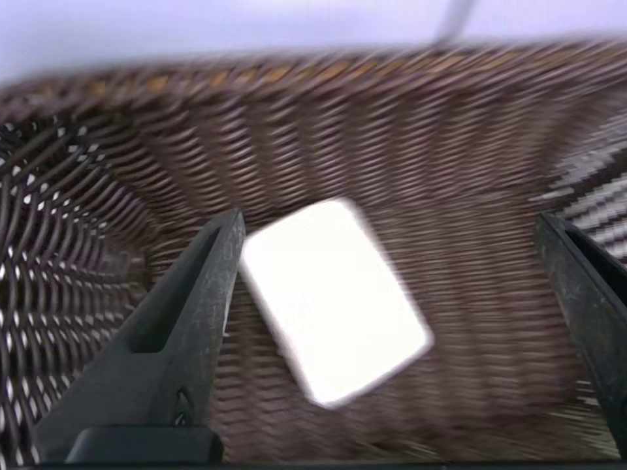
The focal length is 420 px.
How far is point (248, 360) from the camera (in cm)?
21.7
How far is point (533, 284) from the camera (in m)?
0.239
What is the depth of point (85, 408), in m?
0.065
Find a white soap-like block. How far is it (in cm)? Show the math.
Position in the image: (330, 301)
Opposite edges: (285, 216), (380, 384)
Apparent size = √((380 - 285)² + (384 - 216)²) = 193 px
Actual size ≈ 9.1 cm
Depth = focal length · actual size / apparent size = 420 · 9.1 / 193 = 19.8 cm
